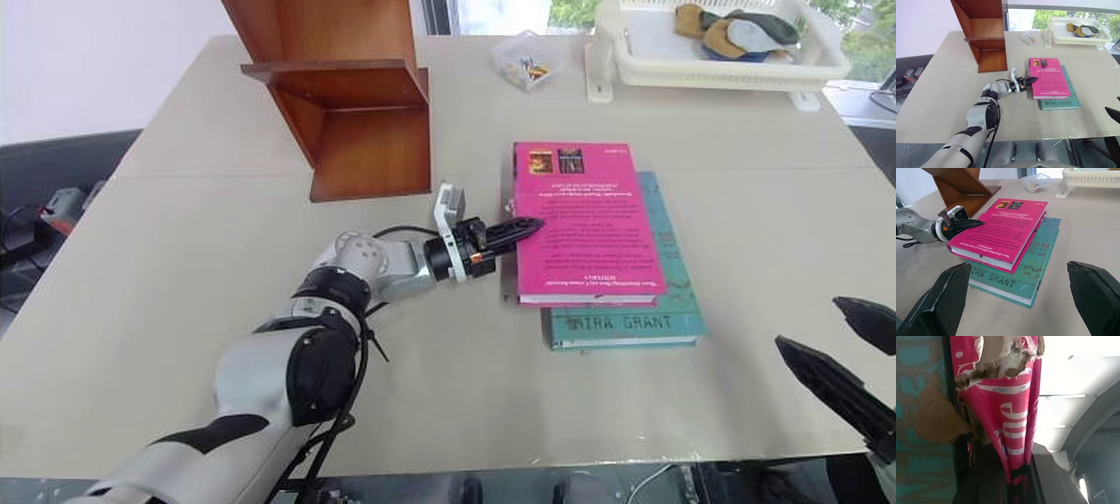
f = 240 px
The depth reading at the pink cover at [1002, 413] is 6.7 cm.
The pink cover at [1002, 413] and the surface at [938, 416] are 3.6 cm apart.
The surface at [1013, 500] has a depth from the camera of 7.8 cm.
